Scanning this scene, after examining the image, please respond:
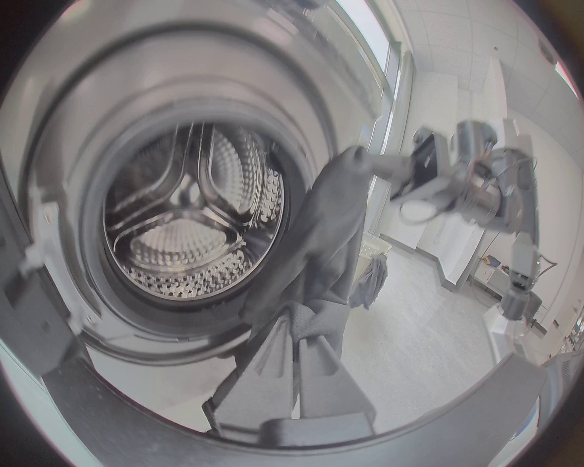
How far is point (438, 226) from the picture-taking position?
69.14 inches

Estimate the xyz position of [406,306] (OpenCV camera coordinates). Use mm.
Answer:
(824, 535, 929)

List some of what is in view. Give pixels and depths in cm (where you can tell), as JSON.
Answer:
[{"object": "drum", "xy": [189, 212], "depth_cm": 36.6}, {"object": "cloth", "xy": [322, 244]}]

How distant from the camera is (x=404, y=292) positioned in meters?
1.095

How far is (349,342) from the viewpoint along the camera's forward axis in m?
0.606

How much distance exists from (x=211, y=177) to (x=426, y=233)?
2637 mm

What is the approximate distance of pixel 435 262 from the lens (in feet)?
6.524

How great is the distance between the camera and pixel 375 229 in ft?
6.461

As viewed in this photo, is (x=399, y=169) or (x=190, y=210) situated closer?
(x=399, y=169)

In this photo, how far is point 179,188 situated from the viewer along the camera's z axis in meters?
0.322

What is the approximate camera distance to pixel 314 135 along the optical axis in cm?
20.6

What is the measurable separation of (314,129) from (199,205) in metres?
0.334

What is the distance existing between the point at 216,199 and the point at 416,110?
2480 millimetres

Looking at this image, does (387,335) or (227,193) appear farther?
(387,335)

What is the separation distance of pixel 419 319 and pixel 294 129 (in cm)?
127.9

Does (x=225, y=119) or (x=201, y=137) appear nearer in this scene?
(x=225, y=119)

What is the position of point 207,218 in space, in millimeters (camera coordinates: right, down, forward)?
(-237, -38, 409)

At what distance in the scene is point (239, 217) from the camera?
0.479 m
